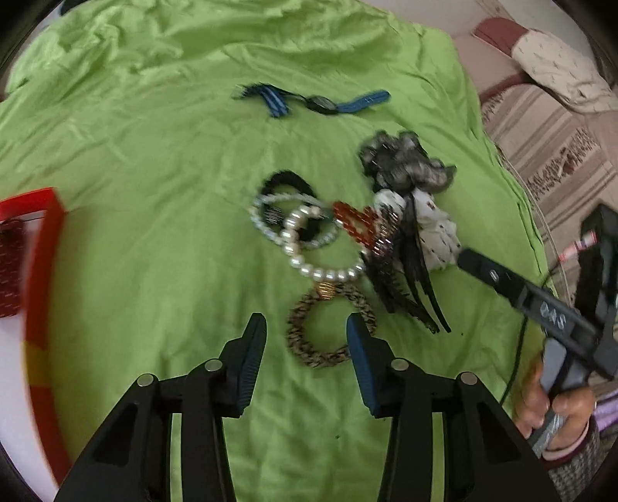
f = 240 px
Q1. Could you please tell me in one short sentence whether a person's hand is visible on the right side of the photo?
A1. Yes, a hand is visible on the right side.

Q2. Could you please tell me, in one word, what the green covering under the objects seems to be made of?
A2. Fabric

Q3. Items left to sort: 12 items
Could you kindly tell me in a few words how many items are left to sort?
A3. 12 items

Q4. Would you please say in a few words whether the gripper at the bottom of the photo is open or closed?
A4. It is open.

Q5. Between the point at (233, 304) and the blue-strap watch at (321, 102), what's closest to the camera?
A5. point at (233, 304)

